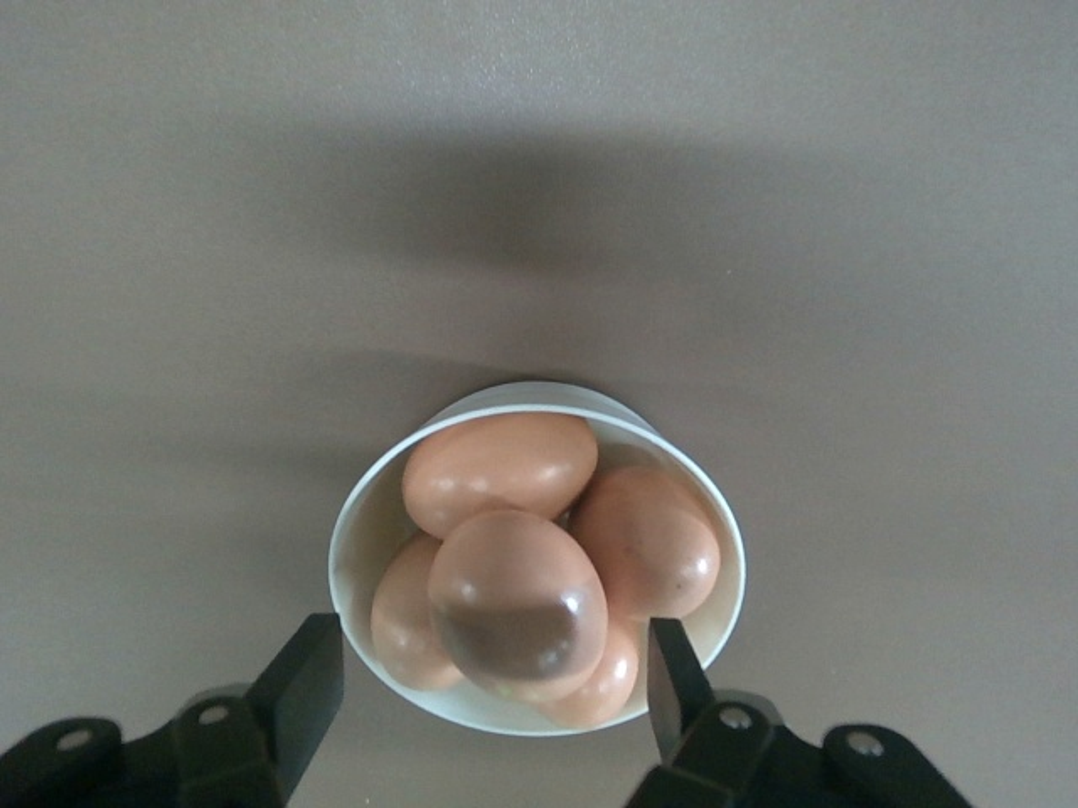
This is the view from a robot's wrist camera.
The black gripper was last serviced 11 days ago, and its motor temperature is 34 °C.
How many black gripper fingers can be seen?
There are two black gripper fingers.
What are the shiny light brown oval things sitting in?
In a round white bowl
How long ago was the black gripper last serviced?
11 days ago
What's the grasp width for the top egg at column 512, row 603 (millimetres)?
42 mm
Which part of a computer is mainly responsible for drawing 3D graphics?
The GPU, or graphics processor
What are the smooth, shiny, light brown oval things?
They look like whole brown eggs.
